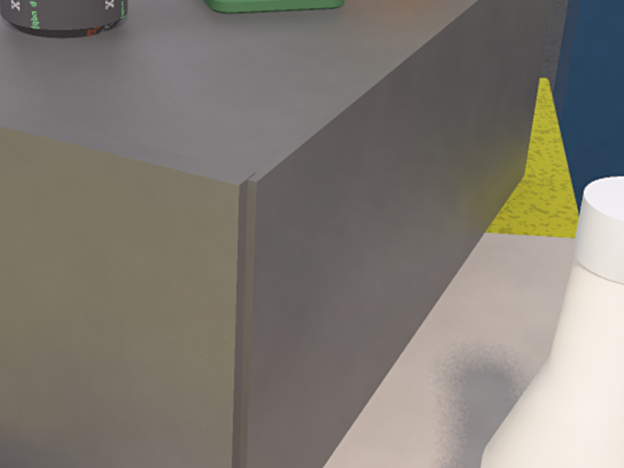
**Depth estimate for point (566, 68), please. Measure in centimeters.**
223.4 cm

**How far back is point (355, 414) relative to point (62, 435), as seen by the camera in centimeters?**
10.2 cm

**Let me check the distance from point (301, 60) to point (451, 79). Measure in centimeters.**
12.2 cm

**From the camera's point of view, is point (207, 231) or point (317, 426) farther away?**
point (317, 426)

